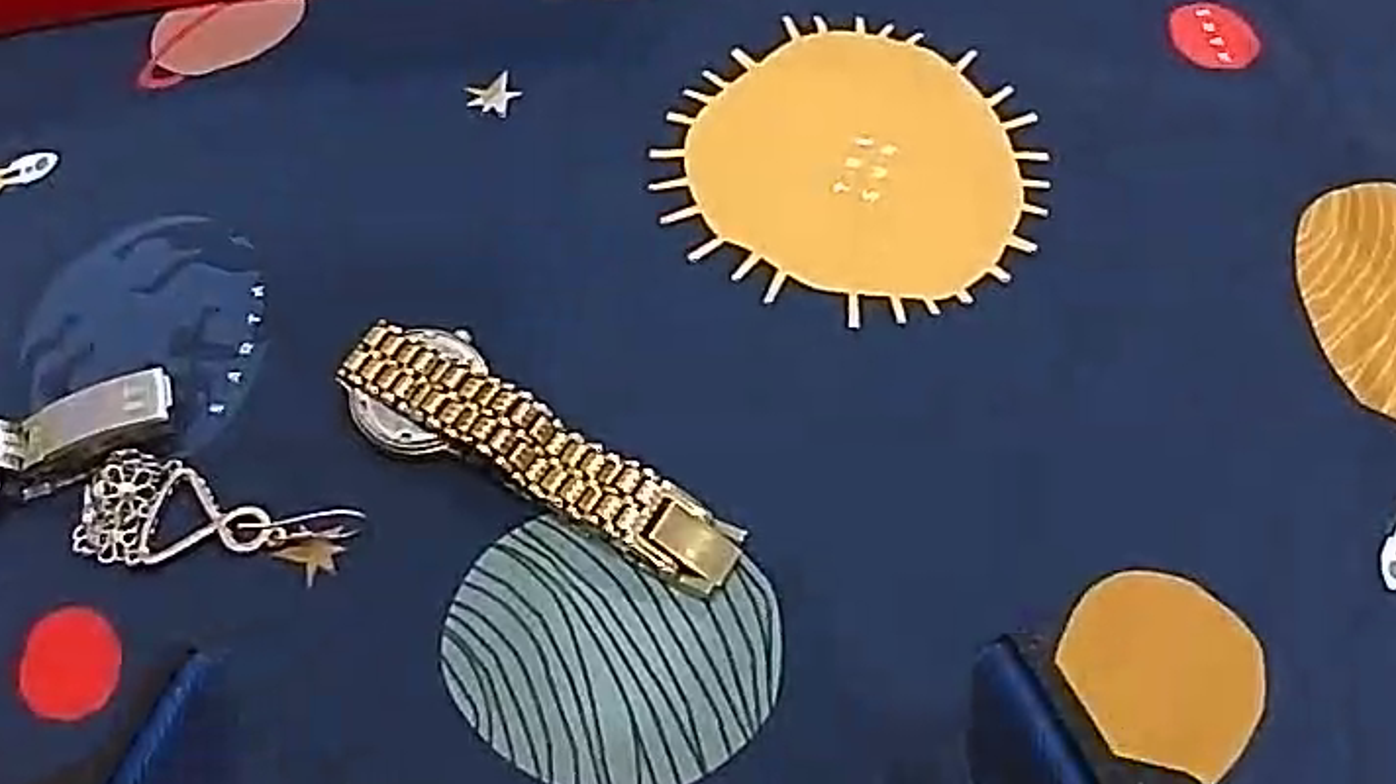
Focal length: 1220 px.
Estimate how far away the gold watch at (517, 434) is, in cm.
19.6
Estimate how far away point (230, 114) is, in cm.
23.7
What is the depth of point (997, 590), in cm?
17.0
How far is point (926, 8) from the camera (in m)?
0.234
